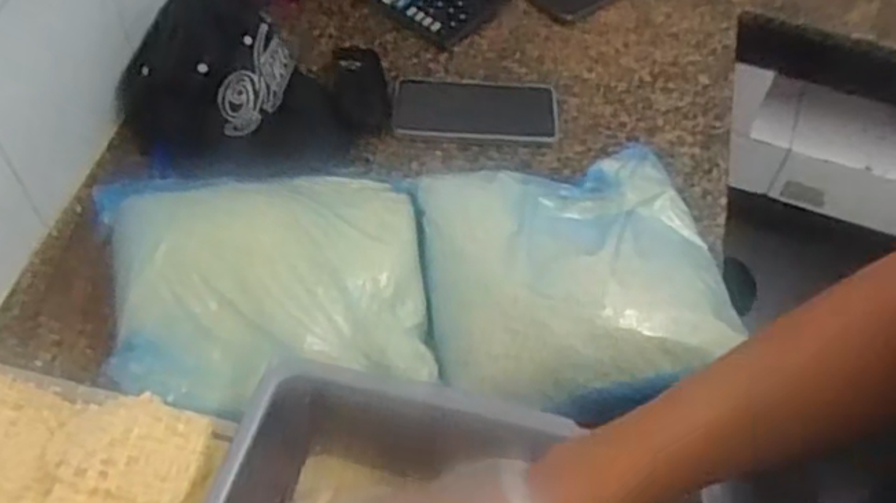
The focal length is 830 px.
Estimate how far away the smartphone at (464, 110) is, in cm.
85.6
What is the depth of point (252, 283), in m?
0.65
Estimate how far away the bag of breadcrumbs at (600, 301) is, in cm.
69.7
